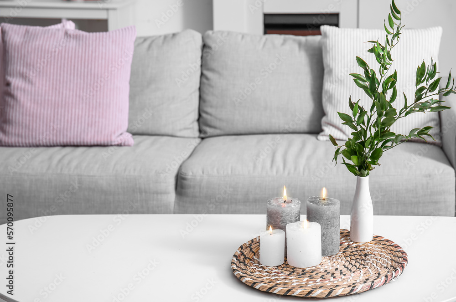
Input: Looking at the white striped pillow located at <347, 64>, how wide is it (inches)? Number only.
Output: 16.1
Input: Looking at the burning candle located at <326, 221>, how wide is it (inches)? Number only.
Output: 2.7
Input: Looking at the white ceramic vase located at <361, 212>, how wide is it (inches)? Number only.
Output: 1.9
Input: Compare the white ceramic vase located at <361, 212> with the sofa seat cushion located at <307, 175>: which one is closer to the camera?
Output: white ceramic vase
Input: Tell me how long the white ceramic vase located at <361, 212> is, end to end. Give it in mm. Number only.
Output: 144
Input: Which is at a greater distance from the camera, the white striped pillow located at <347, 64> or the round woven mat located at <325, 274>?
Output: white striped pillow
